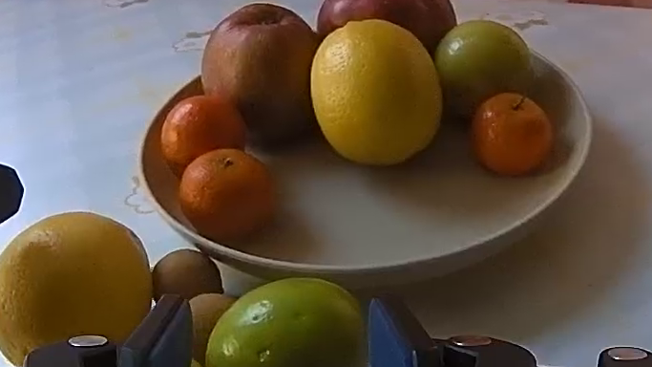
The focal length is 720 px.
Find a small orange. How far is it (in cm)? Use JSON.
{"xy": [512, 131], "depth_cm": 27.9}
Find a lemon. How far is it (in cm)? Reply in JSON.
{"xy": [373, 75], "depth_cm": 27.8}
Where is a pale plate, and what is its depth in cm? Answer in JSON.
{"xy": [352, 226], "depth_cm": 27.9}
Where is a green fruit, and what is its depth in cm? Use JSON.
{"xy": [289, 347], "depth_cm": 18.6}
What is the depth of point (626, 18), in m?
0.417
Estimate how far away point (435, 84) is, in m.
0.288
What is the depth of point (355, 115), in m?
0.280
